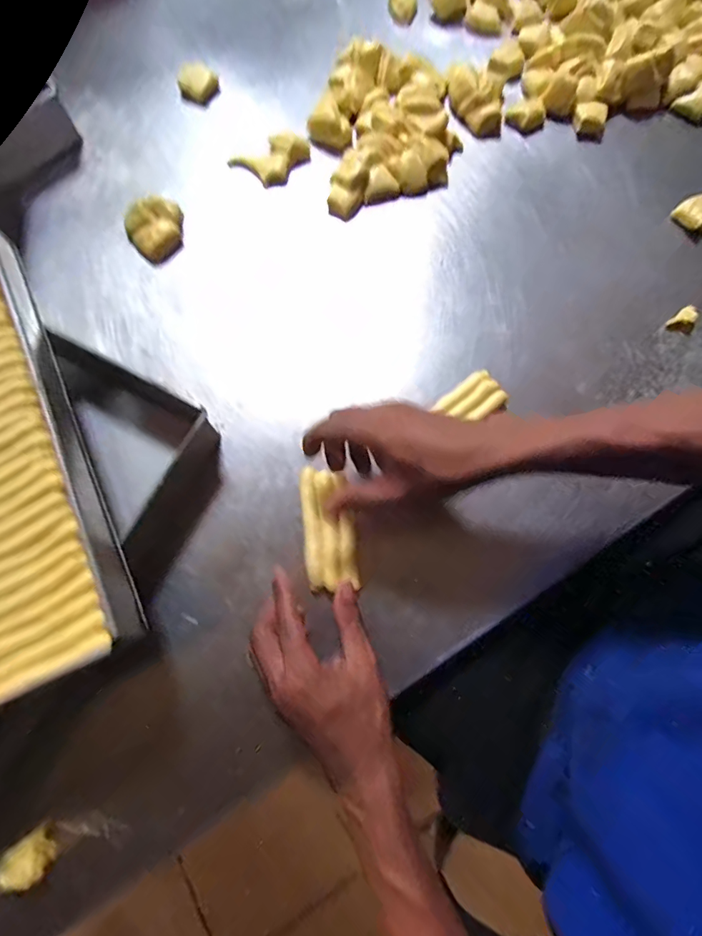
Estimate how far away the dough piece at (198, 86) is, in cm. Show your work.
Endpoints: (198, 62), (198, 105)
Real span ≈ 5.6 cm
Span in pixels = 105 - 62 = 43 px
Focal length ≈ 450 px
Depth = focal length * real span / span in pixels = 450 * 5.6 / 43 = 58.6 cm
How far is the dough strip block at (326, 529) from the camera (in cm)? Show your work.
Endpoints: (322, 469), (333, 594)
Real span ≈ 11.5 cm
Span in pixels = sqrt((333 - 322)^2 + (594 - 469)^2) = 125 px
Depth = focal length * real span / span in pixels = 450 * 11.5 / 125 = 41.4 cm
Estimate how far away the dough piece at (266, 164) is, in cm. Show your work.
Endpoints: (230, 167), (294, 132)
Real span ≈ 8.7 cm
Span in pixels = sqrt((294 - 230)^2 + (167 - 132)^2) = 73 px
Depth = focal length * real span / span in pixels = 450 * 8.7 / 73 = 53.6 cm
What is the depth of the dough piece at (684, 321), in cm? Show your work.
Endpoints: (666, 331), (695, 306)
Real span ≈ 4.0 cm
Span in pixels = sqrt((695 - 666)^2 + (331 - 306)^2) = 38 px
Depth = focal length * real span / span in pixels = 450 * 4.0 / 38 = 47.4 cm
